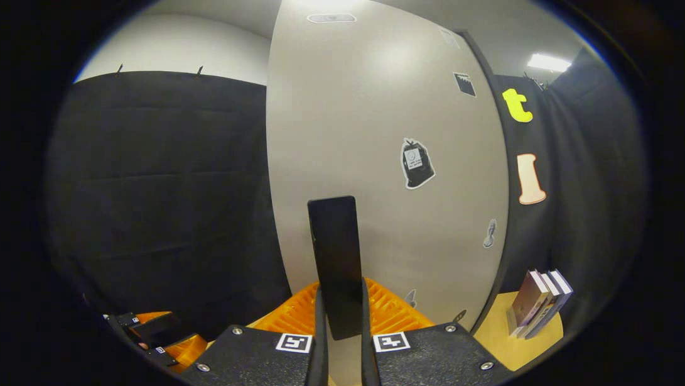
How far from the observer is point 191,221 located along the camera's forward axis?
3.077ft

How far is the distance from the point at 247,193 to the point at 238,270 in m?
0.60

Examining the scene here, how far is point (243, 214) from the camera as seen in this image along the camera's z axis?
3.990ft

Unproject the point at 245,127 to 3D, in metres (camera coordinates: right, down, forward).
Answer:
(-0.680, -0.521, 1.234)

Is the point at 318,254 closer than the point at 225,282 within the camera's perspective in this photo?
Yes

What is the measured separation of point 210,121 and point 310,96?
146.4 cm

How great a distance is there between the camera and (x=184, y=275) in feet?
2.56

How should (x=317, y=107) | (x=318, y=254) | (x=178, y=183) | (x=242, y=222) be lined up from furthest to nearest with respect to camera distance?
1. (x=242, y=222)
2. (x=178, y=183)
3. (x=317, y=107)
4. (x=318, y=254)

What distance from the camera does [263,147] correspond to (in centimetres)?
128.6

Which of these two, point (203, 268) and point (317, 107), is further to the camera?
point (203, 268)

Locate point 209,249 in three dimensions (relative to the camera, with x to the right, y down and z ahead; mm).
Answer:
(-814, 398, 997)

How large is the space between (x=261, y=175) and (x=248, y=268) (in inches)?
28.86

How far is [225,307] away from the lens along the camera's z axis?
925 millimetres

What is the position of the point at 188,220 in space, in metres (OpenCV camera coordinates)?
(-0.899, 0.188, 0.914)

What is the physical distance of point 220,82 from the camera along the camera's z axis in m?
1.01

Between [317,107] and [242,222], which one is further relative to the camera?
[242,222]

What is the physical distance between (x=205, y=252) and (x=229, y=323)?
564mm

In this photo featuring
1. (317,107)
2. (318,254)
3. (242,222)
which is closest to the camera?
(318,254)

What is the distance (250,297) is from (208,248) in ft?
1.60

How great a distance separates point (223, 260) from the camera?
106.4 cm

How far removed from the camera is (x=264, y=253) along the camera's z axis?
4.081ft

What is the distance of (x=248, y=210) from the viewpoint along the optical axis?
1213 millimetres

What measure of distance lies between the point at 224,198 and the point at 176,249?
0.54 m
